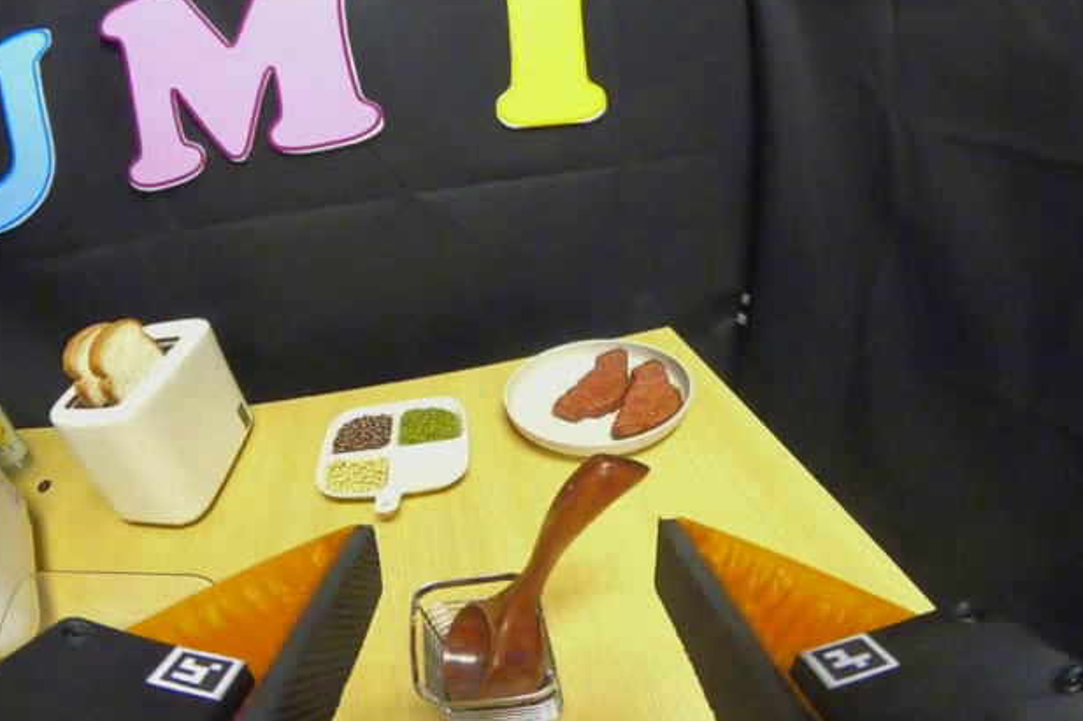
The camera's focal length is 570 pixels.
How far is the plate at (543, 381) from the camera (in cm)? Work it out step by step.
True size ~ 20.7 cm
Edges: (502, 401), (695, 393)
Size in pixels = sqrt((695 - 502)**2 + (401 - 393)**2) = 193 px
Distance from the camera = focal length * true size / size in pixels = 570 * 20.7 / 193 = 61.1 cm
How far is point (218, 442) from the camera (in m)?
0.536
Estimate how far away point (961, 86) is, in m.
0.504
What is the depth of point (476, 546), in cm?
42.6
